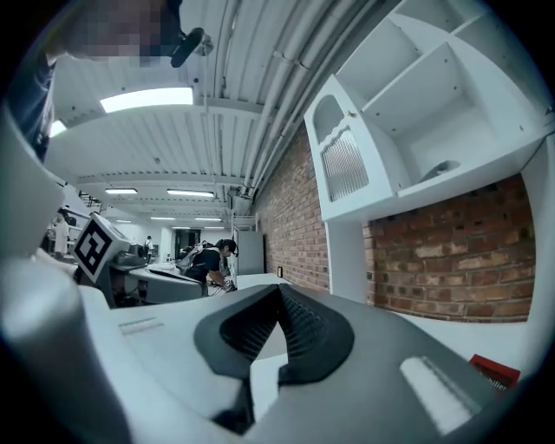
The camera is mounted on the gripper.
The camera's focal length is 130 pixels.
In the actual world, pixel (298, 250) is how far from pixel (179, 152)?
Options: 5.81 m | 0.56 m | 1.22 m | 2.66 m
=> 2.66 m
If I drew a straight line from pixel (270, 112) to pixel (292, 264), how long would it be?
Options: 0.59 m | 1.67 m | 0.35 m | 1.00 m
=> 1.67 m
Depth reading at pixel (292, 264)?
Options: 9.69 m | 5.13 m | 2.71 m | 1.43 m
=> 1.43 m
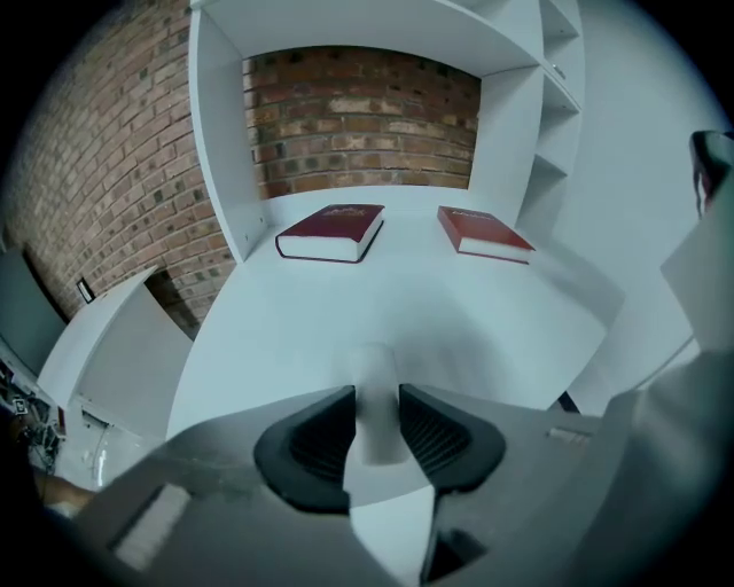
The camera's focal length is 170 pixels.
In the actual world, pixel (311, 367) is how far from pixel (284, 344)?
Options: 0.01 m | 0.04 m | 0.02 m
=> 0.04 m
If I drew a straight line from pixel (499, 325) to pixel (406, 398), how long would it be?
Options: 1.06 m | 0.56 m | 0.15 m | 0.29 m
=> 0.15 m
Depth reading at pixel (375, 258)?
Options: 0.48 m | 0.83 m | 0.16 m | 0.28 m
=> 0.28 m
